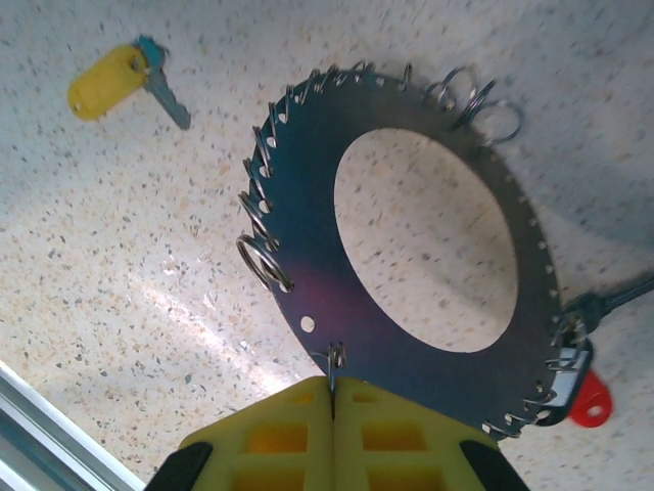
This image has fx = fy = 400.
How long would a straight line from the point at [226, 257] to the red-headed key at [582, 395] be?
0.184 metres.
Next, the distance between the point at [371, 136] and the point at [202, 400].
0.159 metres.
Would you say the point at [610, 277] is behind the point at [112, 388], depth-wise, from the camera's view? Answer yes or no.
No.
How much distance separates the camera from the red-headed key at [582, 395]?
0.186 metres.
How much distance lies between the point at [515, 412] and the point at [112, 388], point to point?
0.197 metres.
